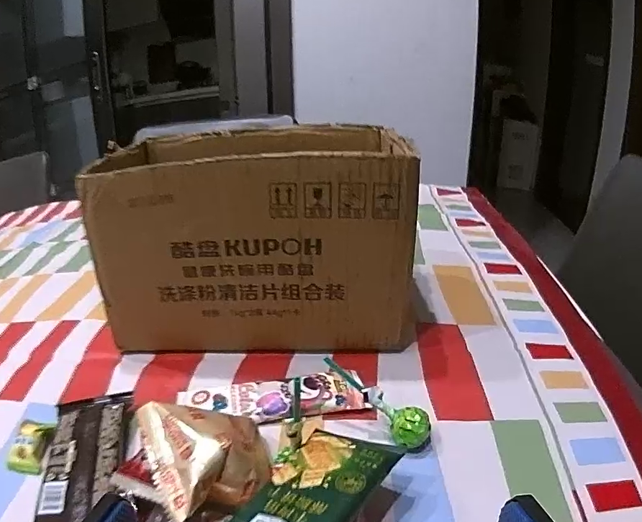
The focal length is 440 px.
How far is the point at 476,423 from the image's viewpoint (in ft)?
0.862

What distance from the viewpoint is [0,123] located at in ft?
5.159

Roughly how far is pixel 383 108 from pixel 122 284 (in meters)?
1.286

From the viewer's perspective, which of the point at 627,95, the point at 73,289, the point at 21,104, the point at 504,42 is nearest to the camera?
the point at 73,289

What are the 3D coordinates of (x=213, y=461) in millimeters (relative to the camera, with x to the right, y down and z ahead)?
(-50, 91, 185)

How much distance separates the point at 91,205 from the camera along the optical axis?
10.87 inches

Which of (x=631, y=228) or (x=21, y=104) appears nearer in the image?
(x=631, y=228)

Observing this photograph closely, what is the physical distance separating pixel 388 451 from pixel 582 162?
3.042 meters

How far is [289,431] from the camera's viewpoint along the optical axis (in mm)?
255

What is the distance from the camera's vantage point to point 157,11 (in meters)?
3.126

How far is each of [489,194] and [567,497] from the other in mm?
3375

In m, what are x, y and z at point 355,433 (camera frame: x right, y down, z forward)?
(0.021, 0.106, 0.258)

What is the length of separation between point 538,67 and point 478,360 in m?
3.616

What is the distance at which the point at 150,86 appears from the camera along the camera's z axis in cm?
350.6

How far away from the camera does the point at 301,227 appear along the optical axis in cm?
28.5

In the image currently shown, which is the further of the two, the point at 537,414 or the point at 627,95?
the point at 627,95

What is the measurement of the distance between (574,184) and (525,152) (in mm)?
676

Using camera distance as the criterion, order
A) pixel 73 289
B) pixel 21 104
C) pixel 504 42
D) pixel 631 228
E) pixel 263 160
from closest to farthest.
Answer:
pixel 263 160 < pixel 73 289 < pixel 631 228 < pixel 21 104 < pixel 504 42

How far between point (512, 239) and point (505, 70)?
340.9 cm

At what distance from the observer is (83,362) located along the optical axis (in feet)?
1.069

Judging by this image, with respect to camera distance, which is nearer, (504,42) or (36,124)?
(36,124)

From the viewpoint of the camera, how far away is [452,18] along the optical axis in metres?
1.263

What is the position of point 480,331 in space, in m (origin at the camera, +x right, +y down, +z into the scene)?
(0.136, 0.056, 0.359)
